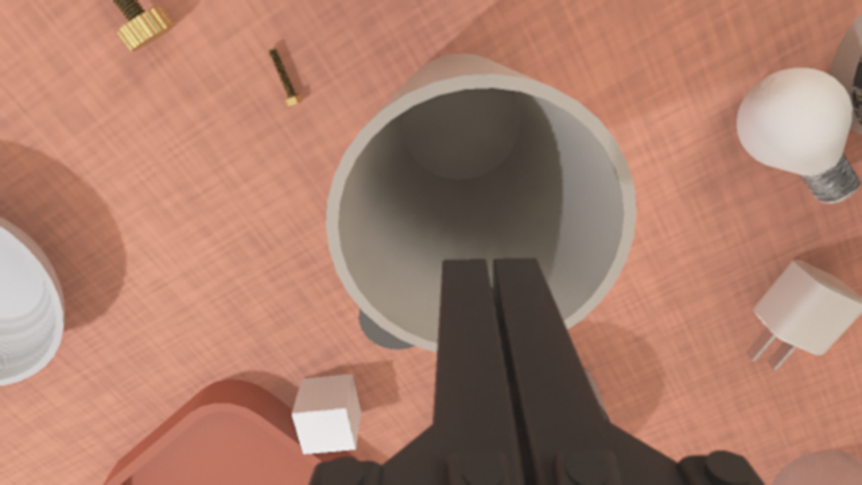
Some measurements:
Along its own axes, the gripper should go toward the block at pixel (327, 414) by 0.060 m left and 0.136 m down.
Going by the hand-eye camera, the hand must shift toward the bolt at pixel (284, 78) up.
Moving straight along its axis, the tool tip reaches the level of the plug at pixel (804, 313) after 0.117 m.
